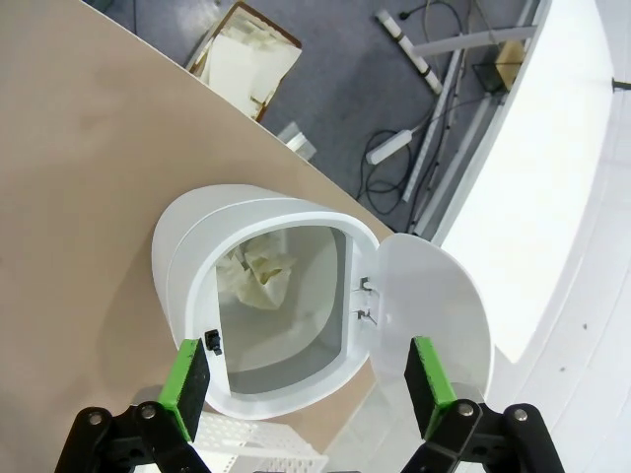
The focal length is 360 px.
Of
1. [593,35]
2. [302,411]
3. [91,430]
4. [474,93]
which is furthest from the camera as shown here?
[474,93]

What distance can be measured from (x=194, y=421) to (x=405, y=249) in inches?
5.12

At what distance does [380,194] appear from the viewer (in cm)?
156.8

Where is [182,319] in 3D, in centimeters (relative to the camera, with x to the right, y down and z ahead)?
(-6.6, 3.6, 16.6)

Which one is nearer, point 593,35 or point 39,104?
point 39,104

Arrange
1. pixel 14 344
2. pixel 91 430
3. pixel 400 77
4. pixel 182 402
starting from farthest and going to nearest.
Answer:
1. pixel 400 77
2. pixel 14 344
3. pixel 182 402
4. pixel 91 430

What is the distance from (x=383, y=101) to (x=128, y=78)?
4.524 feet

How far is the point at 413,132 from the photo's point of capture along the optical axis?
1578 mm

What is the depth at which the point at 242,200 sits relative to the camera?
21.2cm

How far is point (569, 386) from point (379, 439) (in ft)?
2.493

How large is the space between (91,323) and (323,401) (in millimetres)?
299

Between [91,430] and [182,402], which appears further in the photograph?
[182,402]

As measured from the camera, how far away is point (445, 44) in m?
1.281

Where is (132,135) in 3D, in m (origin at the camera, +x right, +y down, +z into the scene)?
(-0.142, -0.086, 0.243)

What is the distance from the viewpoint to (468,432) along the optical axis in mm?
77

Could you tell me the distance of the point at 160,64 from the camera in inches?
9.31

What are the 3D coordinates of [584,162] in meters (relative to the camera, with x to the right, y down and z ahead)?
(0.760, -0.240, 0.795)

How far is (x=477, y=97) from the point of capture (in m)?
1.776

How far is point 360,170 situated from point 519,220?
928mm

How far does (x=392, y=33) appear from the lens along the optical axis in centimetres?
135.0

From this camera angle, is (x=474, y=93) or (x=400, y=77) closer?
(x=400, y=77)

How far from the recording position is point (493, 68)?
1795 mm
